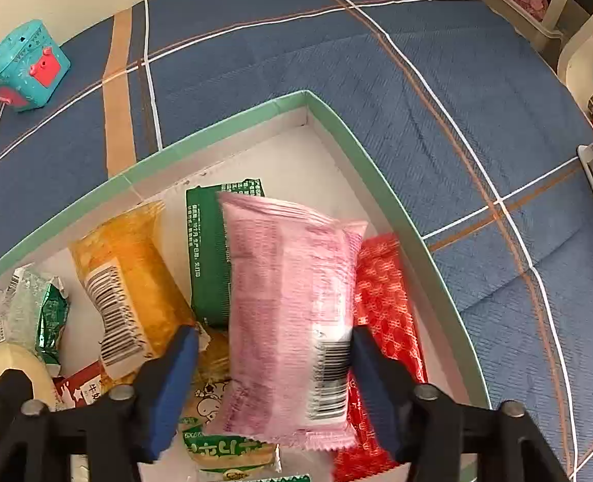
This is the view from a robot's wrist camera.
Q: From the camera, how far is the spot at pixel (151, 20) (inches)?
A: 10.1 in
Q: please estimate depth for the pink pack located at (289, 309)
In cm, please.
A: 10.9 cm
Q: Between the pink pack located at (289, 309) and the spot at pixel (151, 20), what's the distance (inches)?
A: 13.5 in
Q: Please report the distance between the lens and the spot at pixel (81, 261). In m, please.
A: 0.129 m
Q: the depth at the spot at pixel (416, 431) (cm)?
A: 6.5 cm
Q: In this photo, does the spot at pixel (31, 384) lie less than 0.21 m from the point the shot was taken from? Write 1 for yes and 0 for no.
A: 1
